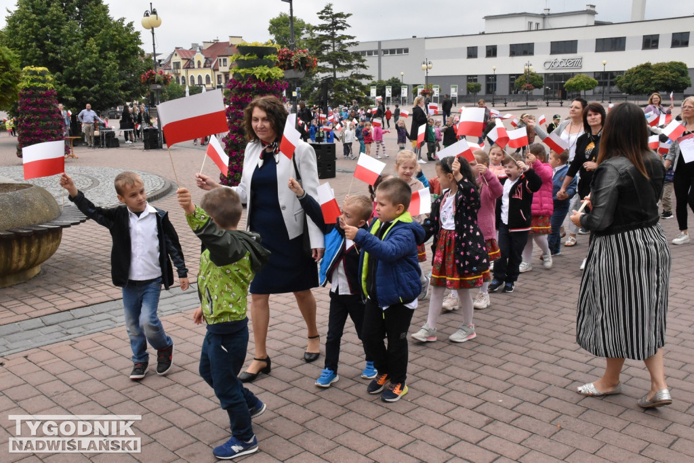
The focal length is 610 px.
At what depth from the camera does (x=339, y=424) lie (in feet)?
12.7

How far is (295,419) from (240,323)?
2.85 ft

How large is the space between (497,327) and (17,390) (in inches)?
157

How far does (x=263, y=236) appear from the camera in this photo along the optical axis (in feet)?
14.4

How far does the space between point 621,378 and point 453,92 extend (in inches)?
1486

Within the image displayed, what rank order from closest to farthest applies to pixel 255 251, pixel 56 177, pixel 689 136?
pixel 255 251, pixel 689 136, pixel 56 177

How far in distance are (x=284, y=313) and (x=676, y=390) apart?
342 centimetres

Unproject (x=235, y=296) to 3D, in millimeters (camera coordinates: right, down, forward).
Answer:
(-636, 371, 3479)

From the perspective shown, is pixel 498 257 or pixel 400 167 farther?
pixel 498 257

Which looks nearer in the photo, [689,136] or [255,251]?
[255,251]

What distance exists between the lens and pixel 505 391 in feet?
14.1

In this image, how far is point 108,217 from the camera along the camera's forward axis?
14.5 feet

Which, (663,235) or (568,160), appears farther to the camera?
(568,160)

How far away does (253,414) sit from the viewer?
12.8ft

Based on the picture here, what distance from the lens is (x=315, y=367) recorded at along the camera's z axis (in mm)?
4742

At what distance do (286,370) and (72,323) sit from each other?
234cm

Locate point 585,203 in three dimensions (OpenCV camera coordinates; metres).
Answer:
(1.60, -0.19, 4.09)

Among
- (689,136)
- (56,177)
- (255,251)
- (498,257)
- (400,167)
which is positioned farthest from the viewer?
(56,177)

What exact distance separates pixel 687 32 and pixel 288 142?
247 ft

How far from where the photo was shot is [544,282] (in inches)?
280

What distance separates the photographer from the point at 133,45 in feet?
116

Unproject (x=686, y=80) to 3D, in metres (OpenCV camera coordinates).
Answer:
(29.60, -13.19, 53.22)

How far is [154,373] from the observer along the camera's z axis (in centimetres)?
463
